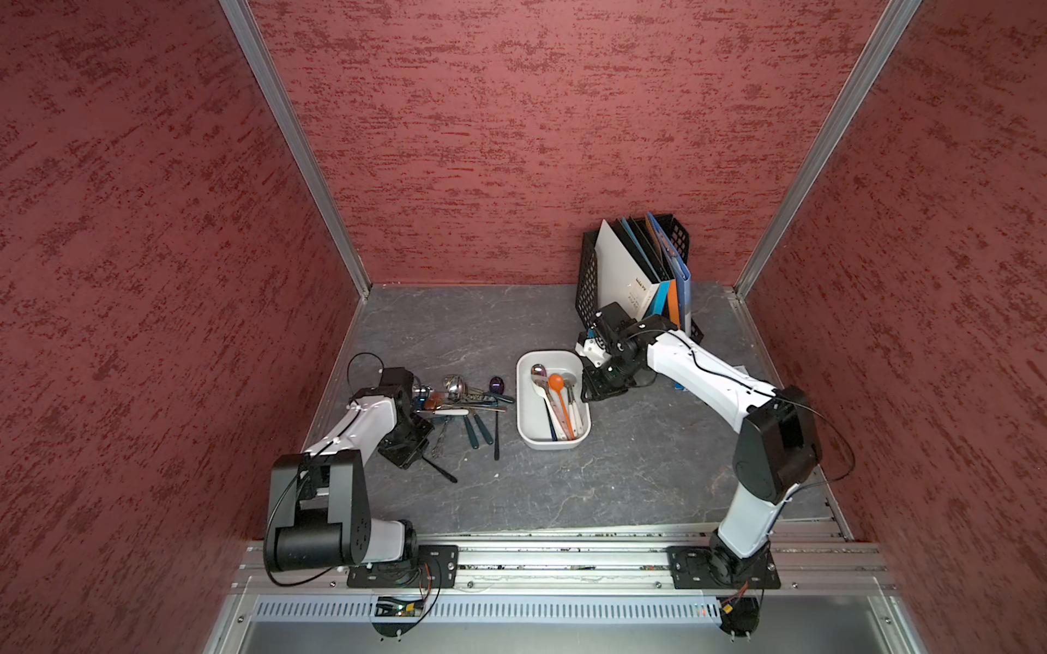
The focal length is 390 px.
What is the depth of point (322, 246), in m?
1.028
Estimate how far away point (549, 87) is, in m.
0.813
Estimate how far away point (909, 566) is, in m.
0.712
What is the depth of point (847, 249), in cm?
85.8
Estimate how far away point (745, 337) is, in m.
1.130
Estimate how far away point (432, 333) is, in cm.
111.6
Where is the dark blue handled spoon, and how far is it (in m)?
(538, 371), 1.014 m
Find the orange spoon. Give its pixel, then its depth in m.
(555, 382), 0.996 m
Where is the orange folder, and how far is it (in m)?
(673, 294), 0.874 m
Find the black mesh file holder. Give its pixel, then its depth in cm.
(678, 228), 101.7 cm
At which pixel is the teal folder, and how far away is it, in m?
(659, 288), 0.827 m
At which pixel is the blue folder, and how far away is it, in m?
(684, 277), 0.845 m
